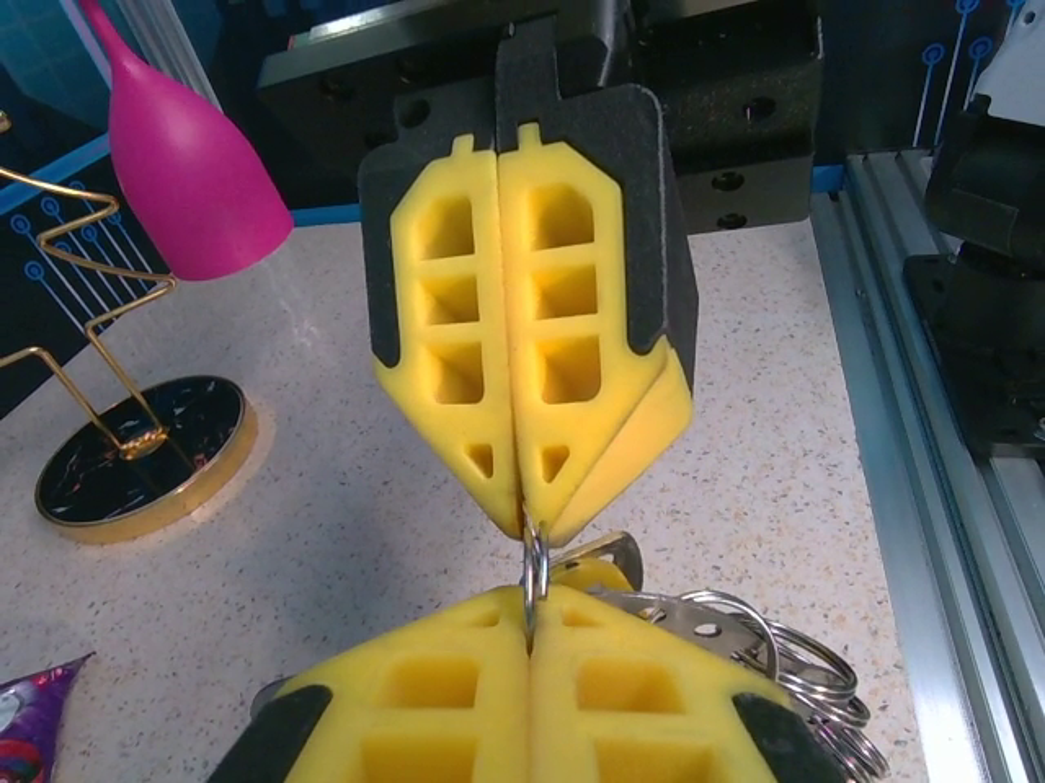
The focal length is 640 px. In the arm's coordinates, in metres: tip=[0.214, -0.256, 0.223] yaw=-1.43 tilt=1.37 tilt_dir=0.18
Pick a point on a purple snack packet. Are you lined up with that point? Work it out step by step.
Purple snack packet: at (30, 700)
Going straight down, the gripper lands: below the image
Gap right in the image ≈ -0.294 m
Gap up in the image ≈ 0.095 m
Image right, in the arm's axes = (cos(yaw), sin(yaw)) = (cos(-1.43), sin(-1.43)) = (0.140, -0.990)
Image up, in the arm's axes = (-sin(yaw), cos(yaw)) = (0.990, 0.140)
Move = gap right * image right + gap up * image up = -0.294 * (0.140, -0.990) + 0.095 * (0.990, 0.140) = (0.053, 0.304) m
New position = tip + move = (0.214, -0.256) + (0.053, 0.304) = (0.267, 0.048) m
Length of the move = sqrt(0.053^2 + 0.304^2) = 0.309 m
Lined up (within 0.02 m)? 0.309 >= 0.02, so no
